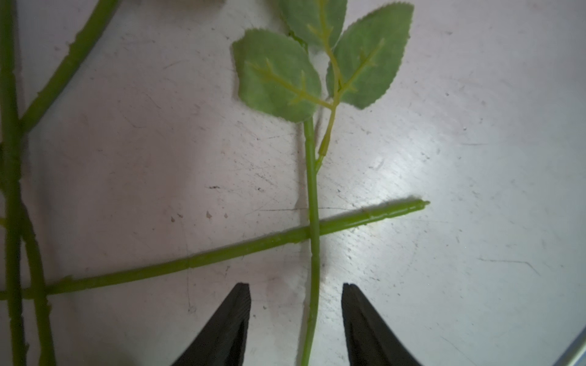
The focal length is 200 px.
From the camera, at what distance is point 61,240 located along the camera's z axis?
115mm

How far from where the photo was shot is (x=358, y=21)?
9.6 cm

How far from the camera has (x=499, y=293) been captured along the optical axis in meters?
0.117

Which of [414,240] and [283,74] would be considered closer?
[283,74]

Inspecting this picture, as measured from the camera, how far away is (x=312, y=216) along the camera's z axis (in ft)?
0.357

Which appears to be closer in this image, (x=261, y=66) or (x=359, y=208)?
(x=261, y=66)

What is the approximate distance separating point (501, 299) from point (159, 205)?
0.201 metres

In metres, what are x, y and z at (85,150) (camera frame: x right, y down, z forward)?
(-0.110, -0.014, 0.108)

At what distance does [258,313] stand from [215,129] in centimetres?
10.1

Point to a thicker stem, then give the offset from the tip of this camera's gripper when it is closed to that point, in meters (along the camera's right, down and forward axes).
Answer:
[190, 261], offset (-0.058, -0.008, 0.019)

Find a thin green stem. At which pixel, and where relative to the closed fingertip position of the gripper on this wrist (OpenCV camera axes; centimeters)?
(312, 190), offset (0.9, -4.5, 1.3)

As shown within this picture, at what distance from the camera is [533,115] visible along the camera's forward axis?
105 mm

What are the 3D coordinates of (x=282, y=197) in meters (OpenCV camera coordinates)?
(-0.006, 0.009, 0.111)

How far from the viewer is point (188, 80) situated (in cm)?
10.3

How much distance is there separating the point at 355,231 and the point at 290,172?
1.85 inches

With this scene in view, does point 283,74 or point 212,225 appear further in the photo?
point 212,225

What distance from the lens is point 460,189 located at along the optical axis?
0.110 meters

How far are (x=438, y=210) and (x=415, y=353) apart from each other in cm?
8.3

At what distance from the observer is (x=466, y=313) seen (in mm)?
119

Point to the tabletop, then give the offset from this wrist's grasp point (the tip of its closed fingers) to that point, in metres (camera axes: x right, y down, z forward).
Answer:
(476, 158), offset (0.096, -0.061, 0.012)
